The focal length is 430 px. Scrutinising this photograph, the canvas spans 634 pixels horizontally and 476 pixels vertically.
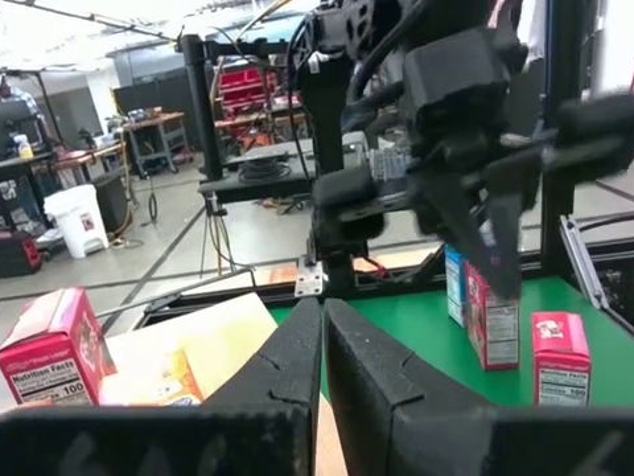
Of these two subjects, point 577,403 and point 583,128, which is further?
point 577,403

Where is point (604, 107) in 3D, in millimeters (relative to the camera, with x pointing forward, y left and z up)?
(242, -154, 70)

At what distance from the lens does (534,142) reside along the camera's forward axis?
0.27 metres

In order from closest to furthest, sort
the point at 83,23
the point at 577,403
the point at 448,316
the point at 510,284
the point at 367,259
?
the point at 510,284 < the point at 577,403 < the point at 448,316 < the point at 367,259 < the point at 83,23

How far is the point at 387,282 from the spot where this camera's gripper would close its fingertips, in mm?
663

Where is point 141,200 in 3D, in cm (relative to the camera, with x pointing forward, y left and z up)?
(507.4, 214.3, 46.0)

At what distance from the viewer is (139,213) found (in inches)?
188.42

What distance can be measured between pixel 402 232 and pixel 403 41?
3.12 m

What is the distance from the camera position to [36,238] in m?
3.83

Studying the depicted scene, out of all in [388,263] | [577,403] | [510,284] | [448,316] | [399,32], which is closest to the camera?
[510,284]

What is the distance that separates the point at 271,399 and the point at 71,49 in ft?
19.57

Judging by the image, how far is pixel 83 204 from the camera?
371.6 centimetres

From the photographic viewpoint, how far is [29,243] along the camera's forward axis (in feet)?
11.77

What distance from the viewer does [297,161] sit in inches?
49.87

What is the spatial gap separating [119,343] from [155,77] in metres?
5.49

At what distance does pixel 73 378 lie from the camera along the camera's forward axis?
0.24 meters

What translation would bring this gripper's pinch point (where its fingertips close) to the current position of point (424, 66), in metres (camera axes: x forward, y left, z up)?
(0.124, -0.056, 0.111)

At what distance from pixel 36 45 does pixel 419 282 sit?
5.67 metres

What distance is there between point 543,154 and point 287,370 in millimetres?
240

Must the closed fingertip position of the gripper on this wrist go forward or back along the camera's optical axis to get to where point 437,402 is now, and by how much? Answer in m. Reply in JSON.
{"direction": "back", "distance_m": 0.050}

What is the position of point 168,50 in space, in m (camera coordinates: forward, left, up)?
(5.158, 1.842, 2.312)

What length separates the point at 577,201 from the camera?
3412 millimetres

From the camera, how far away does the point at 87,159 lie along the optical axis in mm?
4353

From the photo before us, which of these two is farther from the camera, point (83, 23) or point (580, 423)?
point (83, 23)

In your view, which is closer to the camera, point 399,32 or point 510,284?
point 510,284

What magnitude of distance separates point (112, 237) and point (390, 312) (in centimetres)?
405.5

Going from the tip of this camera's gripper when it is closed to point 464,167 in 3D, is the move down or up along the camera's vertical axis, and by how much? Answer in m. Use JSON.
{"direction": "up", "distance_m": 0.062}
